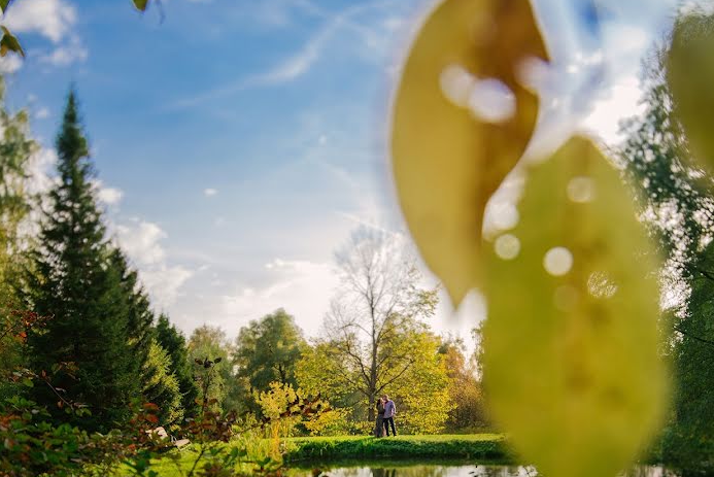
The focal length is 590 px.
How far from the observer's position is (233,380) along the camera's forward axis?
1696cm

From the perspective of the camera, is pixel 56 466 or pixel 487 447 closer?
pixel 56 466

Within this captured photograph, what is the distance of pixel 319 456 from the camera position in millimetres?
10500

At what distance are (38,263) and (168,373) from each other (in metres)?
4.94

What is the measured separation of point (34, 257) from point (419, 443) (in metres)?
7.79

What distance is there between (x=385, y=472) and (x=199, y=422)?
7072 millimetres

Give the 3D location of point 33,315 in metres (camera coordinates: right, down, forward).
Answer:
(-1.87, 0.45, 3.48)

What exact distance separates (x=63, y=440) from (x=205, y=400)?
0.78 m

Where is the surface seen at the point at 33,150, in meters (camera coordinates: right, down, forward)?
(-6.16, -1.66, 11.62)

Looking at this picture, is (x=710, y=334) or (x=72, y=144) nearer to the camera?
(x=710, y=334)

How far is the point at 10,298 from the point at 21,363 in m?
1.50

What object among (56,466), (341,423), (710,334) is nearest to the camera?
(56,466)

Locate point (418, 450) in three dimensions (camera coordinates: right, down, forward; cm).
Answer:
(113, 388, 1062)

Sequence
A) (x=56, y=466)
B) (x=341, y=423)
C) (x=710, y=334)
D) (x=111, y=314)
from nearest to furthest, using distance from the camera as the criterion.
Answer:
(x=56, y=466) < (x=710, y=334) < (x=111, y=314) < (x=341, y=423)

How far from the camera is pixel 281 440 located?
8.68m

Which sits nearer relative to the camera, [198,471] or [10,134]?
[198,471]

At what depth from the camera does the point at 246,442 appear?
6.09 metres

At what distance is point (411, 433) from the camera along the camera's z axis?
45.7ft

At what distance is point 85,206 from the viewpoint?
11401mm

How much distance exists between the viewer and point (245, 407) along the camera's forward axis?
50.3ft

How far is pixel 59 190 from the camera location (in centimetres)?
1135

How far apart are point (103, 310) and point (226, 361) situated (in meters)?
8.07

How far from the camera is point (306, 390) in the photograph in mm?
11217
